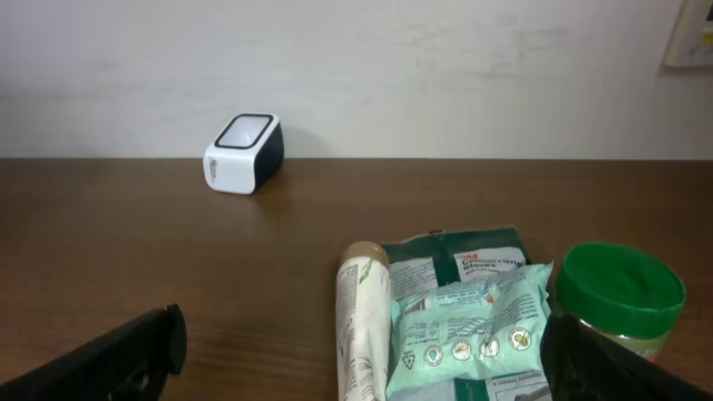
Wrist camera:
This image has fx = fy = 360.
If I wanted my jaws lined up with the packet at pixel x=469, y=326, how far would I slide sideways?
Answer: Right 0.076 m
